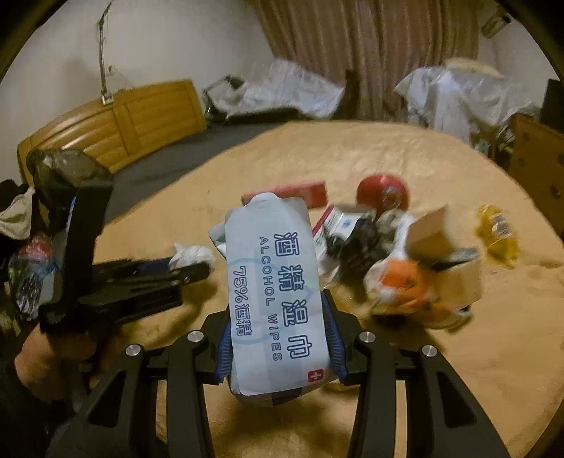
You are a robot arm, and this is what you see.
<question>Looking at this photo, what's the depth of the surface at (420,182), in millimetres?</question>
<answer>388 millimetres</answer>
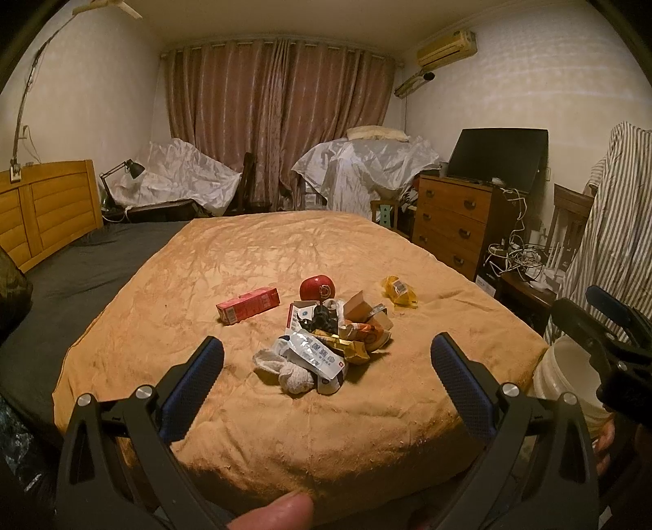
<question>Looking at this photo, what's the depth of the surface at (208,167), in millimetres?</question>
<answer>2102 millimetres</answer>
